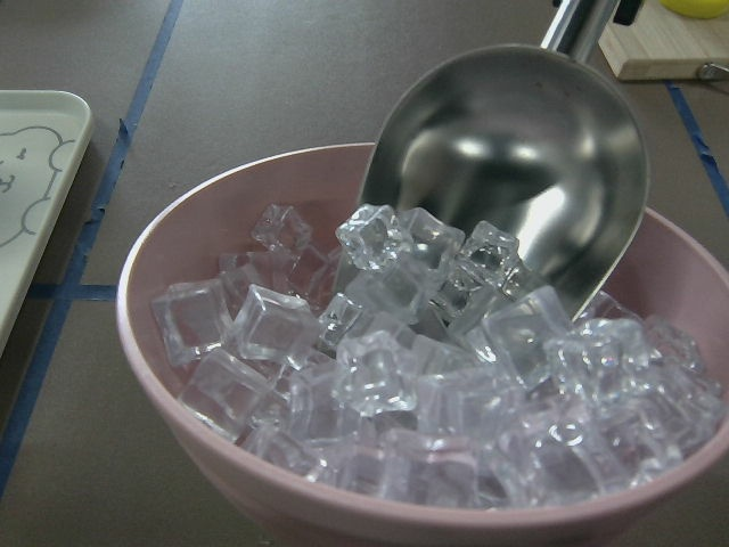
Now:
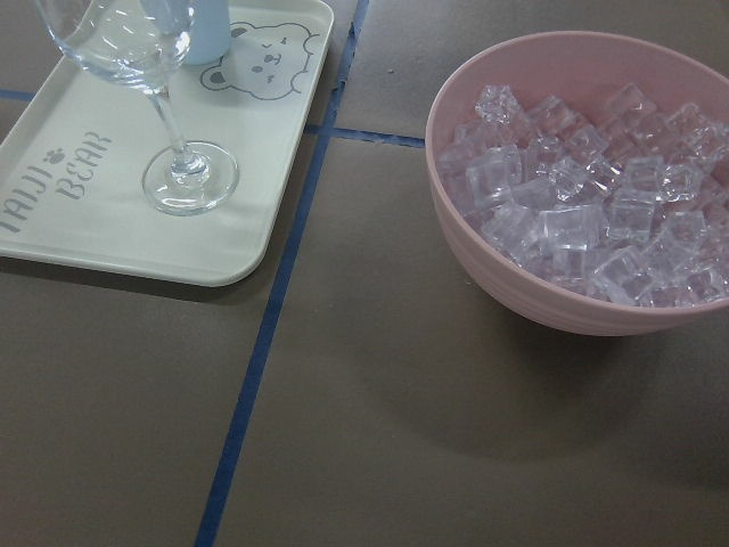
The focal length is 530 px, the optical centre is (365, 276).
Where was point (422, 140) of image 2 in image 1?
hidden
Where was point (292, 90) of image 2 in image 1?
[22, 231]
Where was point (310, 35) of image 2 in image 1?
[61, 143]
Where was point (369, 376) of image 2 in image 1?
out of view
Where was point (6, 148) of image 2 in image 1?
out of view
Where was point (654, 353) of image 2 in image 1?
out of view
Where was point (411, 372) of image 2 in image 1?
out of view
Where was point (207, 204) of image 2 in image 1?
out of view
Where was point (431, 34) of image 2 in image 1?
[231, 126]
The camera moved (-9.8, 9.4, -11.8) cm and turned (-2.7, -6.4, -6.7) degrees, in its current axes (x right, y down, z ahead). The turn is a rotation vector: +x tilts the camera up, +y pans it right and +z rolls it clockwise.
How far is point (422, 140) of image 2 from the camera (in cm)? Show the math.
Match in image 1: hidden, so can't triangulate
Estimated depth ≈ 42.0 cm
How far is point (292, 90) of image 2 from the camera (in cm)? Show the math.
Match in image 1: (22, 231)
Lens distortion: small
Corrected for the turn = (22, 231) rotated by (2.7, 6.4, 6.7) degrees = (107, 175)
Shift in x = 107 − 292 = -185 px
Pixels from centre = 107 − 365 = -258 px
Depth = (focal length × move right − pixels from centre × move ahead) / shift = (530 × (-9.8) − (-258) × (-11.8)) / (-185) = (-5194 − 3044.4) / (-185) = -8238.4 / (-185) = 44.5 cm
